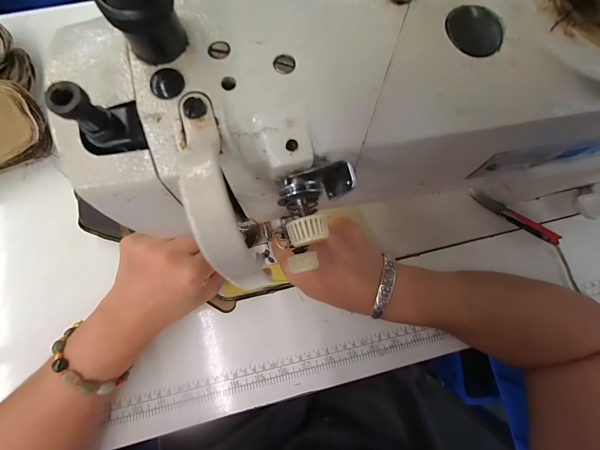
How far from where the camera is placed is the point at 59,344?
0.223 meters

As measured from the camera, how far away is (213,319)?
0.288m

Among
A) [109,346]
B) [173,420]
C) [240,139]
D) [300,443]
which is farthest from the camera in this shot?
[300,443]

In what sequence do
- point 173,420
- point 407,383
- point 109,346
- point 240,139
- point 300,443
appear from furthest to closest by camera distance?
point 407,383, point 300,443, point 173,420, point 109,346, point 240,139

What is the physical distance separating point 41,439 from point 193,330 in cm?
12.9

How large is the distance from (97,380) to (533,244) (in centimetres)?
47.2

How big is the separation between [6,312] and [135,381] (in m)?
0.182

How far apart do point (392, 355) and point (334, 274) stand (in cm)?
13.8

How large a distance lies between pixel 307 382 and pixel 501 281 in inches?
8.91

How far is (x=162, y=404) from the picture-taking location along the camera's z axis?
10.64 inches

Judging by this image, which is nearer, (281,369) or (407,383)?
(281,369)

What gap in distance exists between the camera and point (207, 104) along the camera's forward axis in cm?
8.6

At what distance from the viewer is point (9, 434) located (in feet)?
0.667

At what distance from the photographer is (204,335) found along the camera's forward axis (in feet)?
0.934

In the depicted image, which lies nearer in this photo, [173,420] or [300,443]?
[173,420]

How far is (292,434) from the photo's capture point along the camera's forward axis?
14.77 inches

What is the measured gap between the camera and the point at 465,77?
9.5 cm

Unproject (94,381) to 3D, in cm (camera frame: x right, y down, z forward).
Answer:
(-17.1, 13.1, 21.8)

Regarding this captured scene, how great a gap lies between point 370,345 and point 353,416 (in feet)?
0.698

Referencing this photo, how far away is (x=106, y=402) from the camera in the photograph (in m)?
0.265

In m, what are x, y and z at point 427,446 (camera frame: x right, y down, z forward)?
(0.196, 0.339, 0.402)

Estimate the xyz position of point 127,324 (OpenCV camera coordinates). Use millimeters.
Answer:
(-147, 85, 225)

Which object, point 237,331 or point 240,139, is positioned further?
point 237,331
